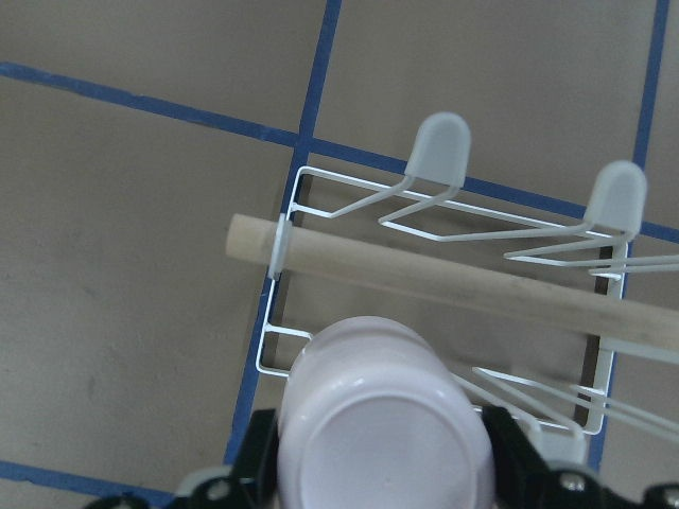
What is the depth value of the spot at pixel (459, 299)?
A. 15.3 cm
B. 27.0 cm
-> A
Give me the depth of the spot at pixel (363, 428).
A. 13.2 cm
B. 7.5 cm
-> A
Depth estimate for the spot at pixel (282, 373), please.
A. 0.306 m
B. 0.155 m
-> A
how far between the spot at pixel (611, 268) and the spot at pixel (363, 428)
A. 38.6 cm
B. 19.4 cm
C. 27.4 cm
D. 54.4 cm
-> C
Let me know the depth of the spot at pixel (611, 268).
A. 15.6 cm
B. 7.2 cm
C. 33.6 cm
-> C
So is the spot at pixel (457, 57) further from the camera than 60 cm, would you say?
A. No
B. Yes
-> A
